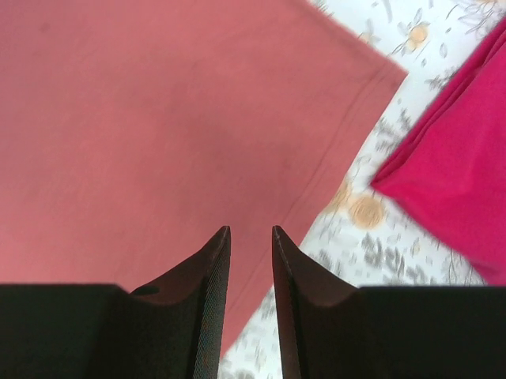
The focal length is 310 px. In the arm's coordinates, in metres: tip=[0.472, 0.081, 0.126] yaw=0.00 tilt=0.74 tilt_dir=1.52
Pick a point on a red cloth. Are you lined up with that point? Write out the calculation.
Red cloth: at (445, 174)
Going straight down, the gripper lands at: (246, 199)
Error right in the picture ≈ 0.152 m
Error up in the picture ≈ 0.021 m
Picture right, in the arm's axes = (cos(yaw), sin(yaw)) = (cos(0.00), sin(0.00)) = (1.000, 0.000)
Picture up, in the arm's axes = (-sin(yaw), cos(yaw)) = (0.000, 1.000)
Move = error right · picture right + error up · picture up = 0.152 · (1.000, 0.000) + 0.021 · (0.000, 1.000) = (0.152, 0.021) m
Goal = tip + move = (0.472, 0.081) + (0.152, 0.021) = (0.624, 0.102) m
Distance to move = √(0.152² + 0.021²) = 0.153 m
Lined up (within 0.02 m)? 0.153 ≥ 0.02, so no
